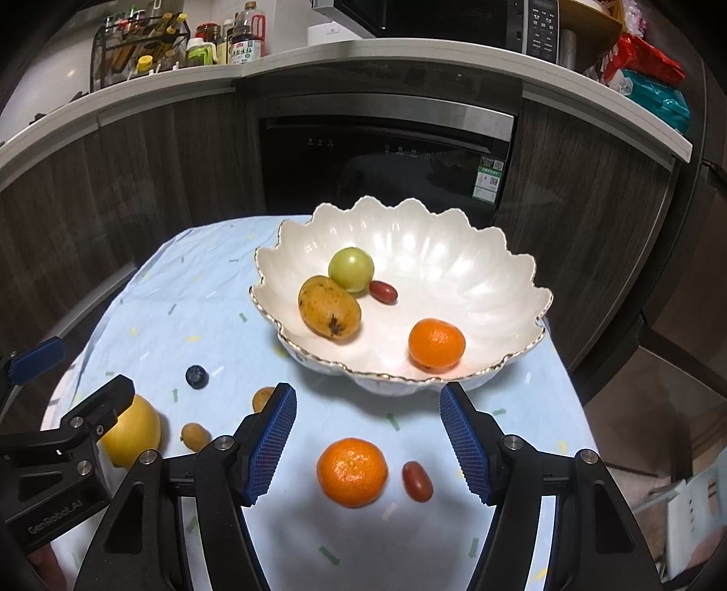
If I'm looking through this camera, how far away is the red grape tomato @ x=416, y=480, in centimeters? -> 15.8 cm.
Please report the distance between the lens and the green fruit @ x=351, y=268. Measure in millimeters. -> 275 mm.
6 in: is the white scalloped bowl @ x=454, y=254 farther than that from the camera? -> Yep.
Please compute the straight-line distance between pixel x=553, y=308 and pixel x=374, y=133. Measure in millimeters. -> 514 mm.
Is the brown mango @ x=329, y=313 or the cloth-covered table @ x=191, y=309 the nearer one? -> The brown mango.
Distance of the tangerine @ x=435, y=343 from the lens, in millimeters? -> 212 mm.
